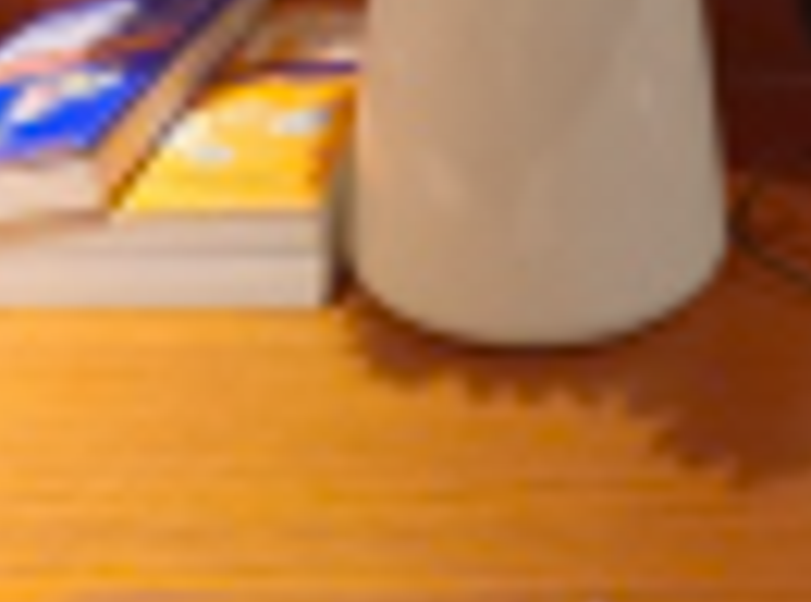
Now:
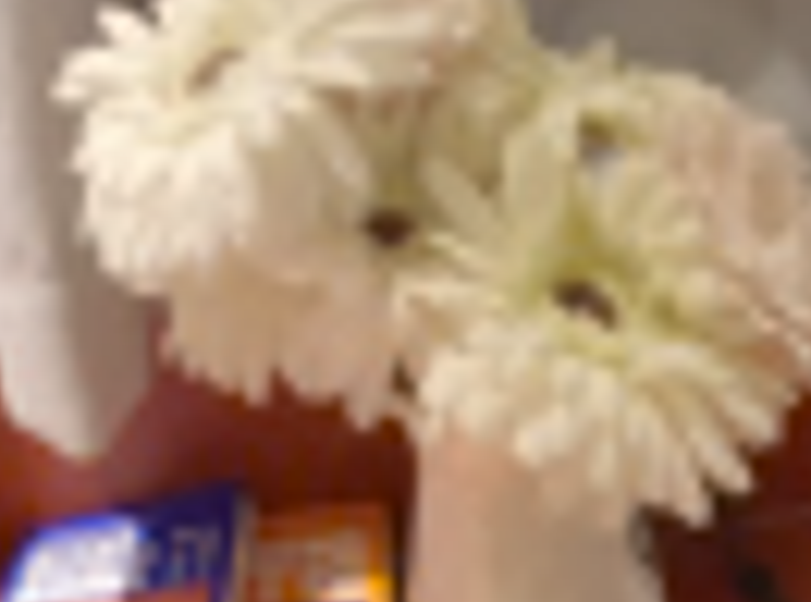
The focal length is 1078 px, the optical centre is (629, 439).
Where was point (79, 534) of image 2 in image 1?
[76, 11]
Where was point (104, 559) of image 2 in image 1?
[89, 23]
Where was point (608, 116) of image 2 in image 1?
out of view
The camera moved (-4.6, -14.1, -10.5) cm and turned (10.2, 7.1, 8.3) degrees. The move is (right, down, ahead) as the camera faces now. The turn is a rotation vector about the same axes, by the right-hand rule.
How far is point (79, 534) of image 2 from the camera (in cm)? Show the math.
Match in image 1: (76, 11)
Lens distortion: too large to triangulate
Depth by eye ≈ 54.7 cm
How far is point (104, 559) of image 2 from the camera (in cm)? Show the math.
Match in image 1: (89, 23)
Lens distortion: too large to triangulate
Depth by eye ≈ 52.3 cm
